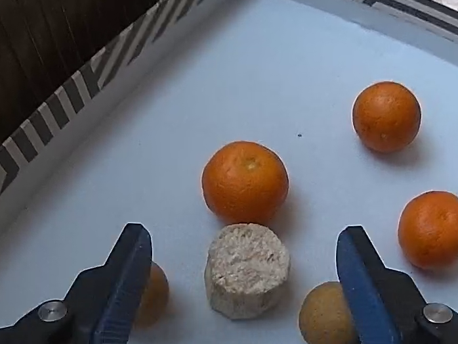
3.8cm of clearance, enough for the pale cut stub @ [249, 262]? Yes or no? Yes.
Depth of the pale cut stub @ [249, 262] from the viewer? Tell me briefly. Roughly 13.4cm.
